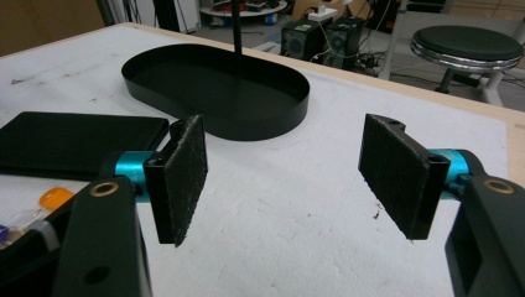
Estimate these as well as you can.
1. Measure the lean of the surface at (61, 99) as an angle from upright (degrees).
About 90 deg.
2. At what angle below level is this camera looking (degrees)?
About 40 deg.
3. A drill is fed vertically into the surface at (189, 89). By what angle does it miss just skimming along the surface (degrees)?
About 89 deg.
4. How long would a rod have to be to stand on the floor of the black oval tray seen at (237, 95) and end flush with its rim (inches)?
About 1.1 in.
